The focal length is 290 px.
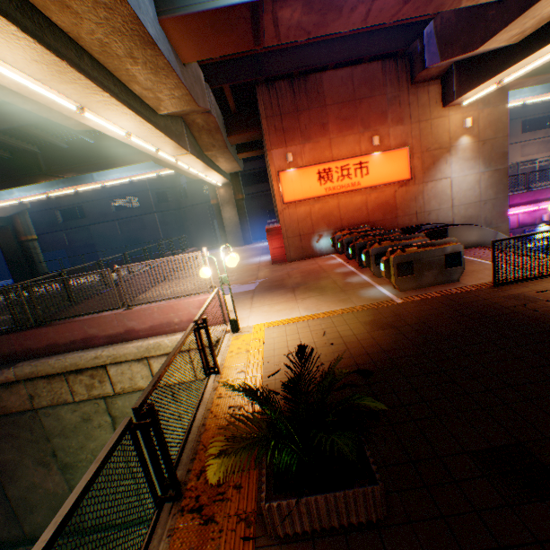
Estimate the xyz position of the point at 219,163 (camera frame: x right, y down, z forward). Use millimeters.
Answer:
(-3990, -7984, 20667)

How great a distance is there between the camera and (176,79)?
7.92 m

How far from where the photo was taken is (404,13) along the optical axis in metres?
8.36

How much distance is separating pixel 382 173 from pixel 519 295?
1002cm

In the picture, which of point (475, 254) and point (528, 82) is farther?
point (528, 82)

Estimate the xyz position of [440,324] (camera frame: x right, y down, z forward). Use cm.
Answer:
(342, 102, 589)

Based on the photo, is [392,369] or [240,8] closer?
[392,369]

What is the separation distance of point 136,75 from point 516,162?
49117 mm

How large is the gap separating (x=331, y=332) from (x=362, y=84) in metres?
13.3

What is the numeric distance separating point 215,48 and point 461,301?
9547 millimetres

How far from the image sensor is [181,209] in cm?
4133

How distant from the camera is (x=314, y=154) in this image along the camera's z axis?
48.2 feet

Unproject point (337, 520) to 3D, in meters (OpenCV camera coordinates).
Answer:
(0.55, 2.17, 2.52)

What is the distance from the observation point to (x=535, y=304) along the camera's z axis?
5951mm

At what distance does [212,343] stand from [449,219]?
15211 millimetres

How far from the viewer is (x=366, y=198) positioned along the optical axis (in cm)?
1519

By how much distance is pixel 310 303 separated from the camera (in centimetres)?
858

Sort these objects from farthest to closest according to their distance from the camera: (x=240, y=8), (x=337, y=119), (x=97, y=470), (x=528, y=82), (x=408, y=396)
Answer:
(x=528, y=82)
(x=337, y=119)
(x=240, y=8)
(x=408, y=396)
(x=97, y=470)

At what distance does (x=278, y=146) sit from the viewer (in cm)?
1457

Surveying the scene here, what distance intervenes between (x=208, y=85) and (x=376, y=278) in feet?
38.7

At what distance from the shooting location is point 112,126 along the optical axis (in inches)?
339

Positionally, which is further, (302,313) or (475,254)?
(475,254)

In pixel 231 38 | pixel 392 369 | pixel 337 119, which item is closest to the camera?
pixel 392 369
